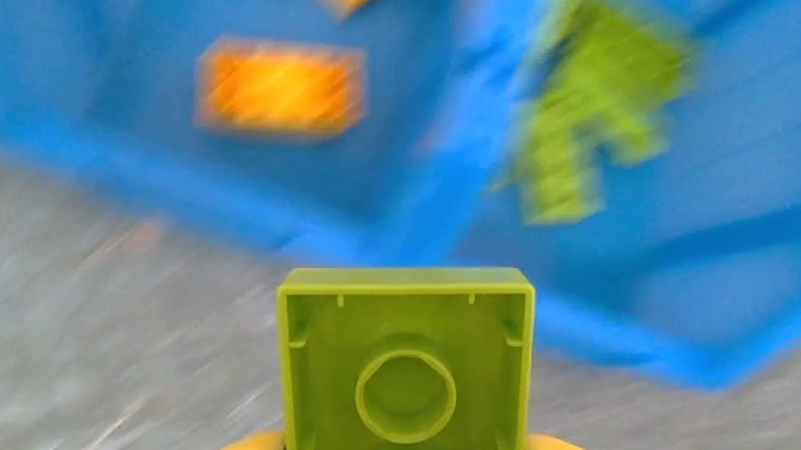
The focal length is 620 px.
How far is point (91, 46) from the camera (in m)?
0.24
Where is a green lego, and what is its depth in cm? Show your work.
Pixel: (408, 361)
Opposite edges: (287, 444), (524, 444)
Size in pixels = 524 - 287 = 237 px
Real size ≈ 3.0 cm
Depth = focal length × real size / size in pixels = 620 × 3.0 / 237 = 7.8 cm
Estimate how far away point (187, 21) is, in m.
0.28
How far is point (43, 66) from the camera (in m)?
0.21
